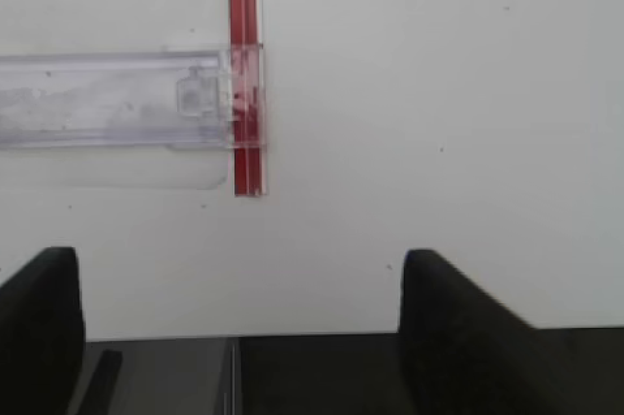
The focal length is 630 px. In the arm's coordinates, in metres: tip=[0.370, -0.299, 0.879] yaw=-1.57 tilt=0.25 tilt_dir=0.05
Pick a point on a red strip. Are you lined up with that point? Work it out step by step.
Red strip: at (242, 129)
Where the gripper would land: (242, 168)
Offset right in the picture ≈ 0.000 m
Offset up in the picture ≈ 0.015 m
Picture right, in the arm's axes = (cos(yaw), sin(yaw)) = (cos(-1.57), sin(-1.57)) = (0.001, -1.000)
Picture up, in the arm's axes = (-sin(yaw), cos(yaw)) = (1.000, 0.001)
Move = offset right × picture right + offset up × picture up = 0.000 × (0.001, -1.000) + 0.015 × (1.000, 0.001) = (0.015, 0.000) m
Goal = tip + move = (0.370, -0.299) + (0.015, 0.000) = (0.385, -0.299) m
Length of the move = √(0.015² + 0.000²) = 0.015 m
Lined up (within 0.02 m)? 0.015 < 0.02, so yes
